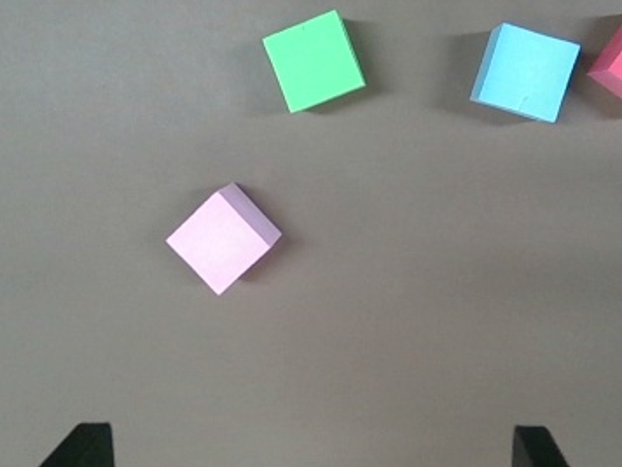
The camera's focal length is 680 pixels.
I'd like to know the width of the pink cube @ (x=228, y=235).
around 7.4cm
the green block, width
around 6.2cm
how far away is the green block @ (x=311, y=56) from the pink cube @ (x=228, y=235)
around 15.4cm
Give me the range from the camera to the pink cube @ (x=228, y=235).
around 53.9cm
